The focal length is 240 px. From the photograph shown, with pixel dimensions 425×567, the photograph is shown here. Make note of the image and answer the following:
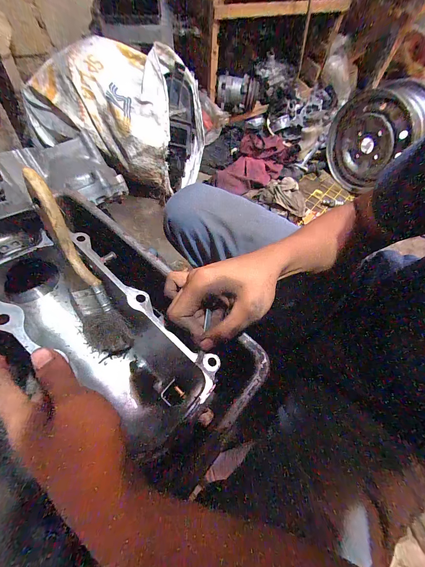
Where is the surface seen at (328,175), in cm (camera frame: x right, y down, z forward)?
(53.8, -49.8, 110.7)

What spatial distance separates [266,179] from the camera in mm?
1070

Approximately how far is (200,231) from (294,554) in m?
0.372

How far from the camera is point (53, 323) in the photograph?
0.943 feet

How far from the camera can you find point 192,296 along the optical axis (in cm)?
22.2

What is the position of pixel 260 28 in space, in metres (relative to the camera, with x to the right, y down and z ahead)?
(0.193, -1.024, 0.963)

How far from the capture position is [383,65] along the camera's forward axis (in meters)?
1.128

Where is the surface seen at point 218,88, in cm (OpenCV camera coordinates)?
(3.0, -91.5, 112.2)

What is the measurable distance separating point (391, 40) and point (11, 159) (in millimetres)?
1626

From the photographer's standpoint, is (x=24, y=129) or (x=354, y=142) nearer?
(x=24, y=129)

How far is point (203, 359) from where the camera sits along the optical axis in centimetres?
24.4

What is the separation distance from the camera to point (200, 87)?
1057 mm

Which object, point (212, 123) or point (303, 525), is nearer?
point (303, 525)

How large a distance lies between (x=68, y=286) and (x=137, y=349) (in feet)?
0.381

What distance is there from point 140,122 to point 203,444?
931 millimetres

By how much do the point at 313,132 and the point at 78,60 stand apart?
909mm

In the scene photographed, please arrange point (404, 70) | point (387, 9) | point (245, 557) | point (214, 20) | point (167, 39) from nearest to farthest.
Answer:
point (245, 557)
point (214, 20)
point (167, 39)
point (387, 9)
point (404, 70)

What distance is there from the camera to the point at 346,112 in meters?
1.055

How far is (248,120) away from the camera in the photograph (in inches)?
47.10

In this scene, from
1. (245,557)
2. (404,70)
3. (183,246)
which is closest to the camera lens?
(245,557)

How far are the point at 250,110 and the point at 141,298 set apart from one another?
131.0cm

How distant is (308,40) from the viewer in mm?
1031

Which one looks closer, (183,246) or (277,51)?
(183,246)
